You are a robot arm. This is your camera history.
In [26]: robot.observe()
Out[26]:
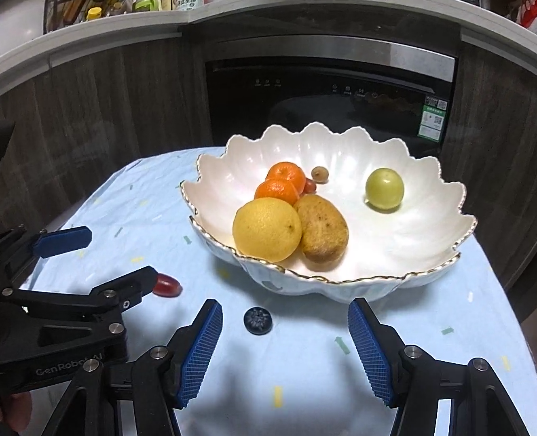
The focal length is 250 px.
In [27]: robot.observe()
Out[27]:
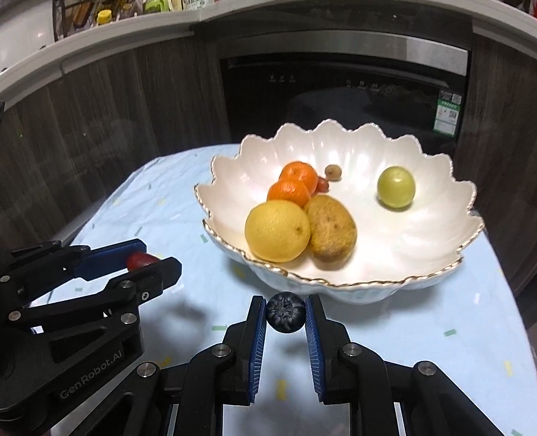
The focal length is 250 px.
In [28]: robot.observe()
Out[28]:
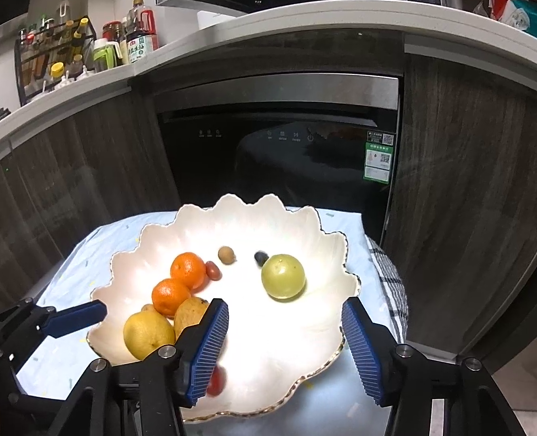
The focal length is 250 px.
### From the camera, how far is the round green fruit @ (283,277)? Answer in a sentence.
It's 9.7 inches away.

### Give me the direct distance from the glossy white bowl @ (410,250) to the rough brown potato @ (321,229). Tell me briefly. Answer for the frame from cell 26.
Just about 3.7 inches.

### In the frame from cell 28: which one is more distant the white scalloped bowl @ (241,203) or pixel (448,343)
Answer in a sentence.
Pixel (448,343) is more distant.

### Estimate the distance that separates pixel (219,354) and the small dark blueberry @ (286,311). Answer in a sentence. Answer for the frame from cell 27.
My estimate is 1.8 inches.

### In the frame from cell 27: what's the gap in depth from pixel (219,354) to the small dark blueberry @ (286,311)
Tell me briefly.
1.5 inches farther.

